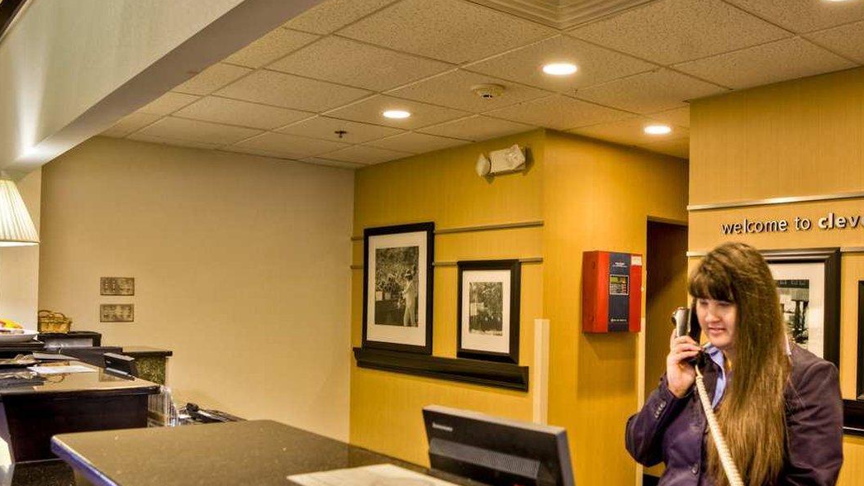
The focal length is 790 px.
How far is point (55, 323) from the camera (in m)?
6.020
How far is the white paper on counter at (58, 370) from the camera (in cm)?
395.0
